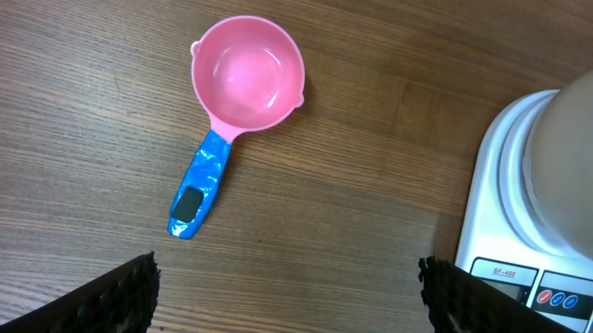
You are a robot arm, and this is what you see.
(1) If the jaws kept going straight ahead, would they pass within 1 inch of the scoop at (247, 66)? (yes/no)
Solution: No.
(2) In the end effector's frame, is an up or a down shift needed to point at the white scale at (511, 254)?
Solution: down
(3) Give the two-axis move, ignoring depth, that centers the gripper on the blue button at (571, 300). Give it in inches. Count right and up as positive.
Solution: (9.8, -6.1)
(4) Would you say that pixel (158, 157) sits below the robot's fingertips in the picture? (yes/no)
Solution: No.
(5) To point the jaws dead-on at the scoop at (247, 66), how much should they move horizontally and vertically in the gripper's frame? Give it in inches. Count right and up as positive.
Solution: (-1.4, 1.6)
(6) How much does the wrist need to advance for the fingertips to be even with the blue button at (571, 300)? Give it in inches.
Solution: 4.7
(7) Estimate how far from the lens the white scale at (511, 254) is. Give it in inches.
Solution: 10.0
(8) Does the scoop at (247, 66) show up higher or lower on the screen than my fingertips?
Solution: Higher.
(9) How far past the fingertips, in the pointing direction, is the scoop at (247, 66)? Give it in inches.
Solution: 6.3
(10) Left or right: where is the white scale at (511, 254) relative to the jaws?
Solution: right
